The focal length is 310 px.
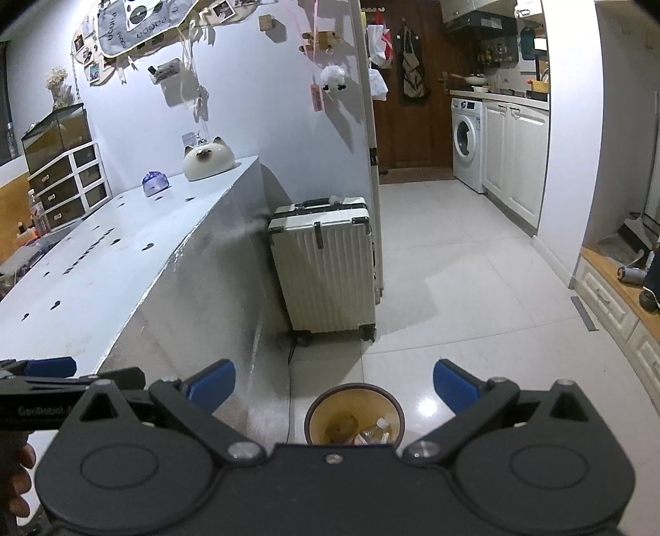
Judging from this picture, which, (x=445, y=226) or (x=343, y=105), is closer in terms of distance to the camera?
(x=343, y=105)

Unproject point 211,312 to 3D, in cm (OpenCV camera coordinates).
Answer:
(-24.6, 5.2, 56.8)

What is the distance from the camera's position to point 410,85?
8.290 feet

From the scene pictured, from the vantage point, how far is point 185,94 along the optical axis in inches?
34.61

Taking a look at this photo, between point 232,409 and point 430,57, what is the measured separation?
3306mm

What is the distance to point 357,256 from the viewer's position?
41.03 inches

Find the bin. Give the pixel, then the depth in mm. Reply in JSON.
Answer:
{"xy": [318, 406], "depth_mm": 759}

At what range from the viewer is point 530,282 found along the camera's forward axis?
4.622 feet

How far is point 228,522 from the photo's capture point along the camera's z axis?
0.036 metres

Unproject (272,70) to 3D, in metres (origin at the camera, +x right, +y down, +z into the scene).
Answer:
(-0.222, -0.749, 0.858)

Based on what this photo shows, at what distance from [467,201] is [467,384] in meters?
2.580

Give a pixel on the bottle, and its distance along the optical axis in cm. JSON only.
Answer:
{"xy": [378, 431], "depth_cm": 78.6}

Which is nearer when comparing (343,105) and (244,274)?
(244,274)

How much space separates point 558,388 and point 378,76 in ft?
8.828

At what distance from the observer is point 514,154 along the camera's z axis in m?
1.692

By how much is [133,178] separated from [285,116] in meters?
0.715

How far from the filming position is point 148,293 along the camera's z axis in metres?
0.372

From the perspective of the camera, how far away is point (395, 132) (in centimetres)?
284.6

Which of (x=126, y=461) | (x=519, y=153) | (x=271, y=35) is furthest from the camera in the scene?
(x=519, y=153)
